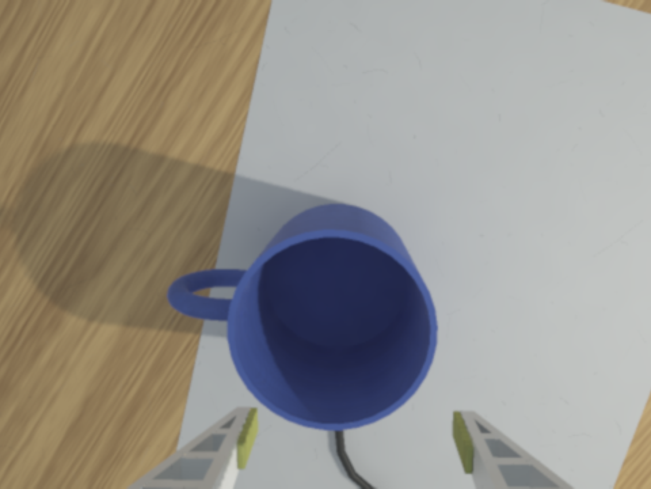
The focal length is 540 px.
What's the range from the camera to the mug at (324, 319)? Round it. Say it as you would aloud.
thirty-one centimetres

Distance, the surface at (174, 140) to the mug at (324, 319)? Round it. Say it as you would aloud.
thirteen centimetres

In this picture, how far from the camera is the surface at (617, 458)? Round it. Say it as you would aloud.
thirty-three centimetres

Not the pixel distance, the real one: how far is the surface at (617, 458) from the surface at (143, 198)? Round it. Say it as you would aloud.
thirty-three centimetres

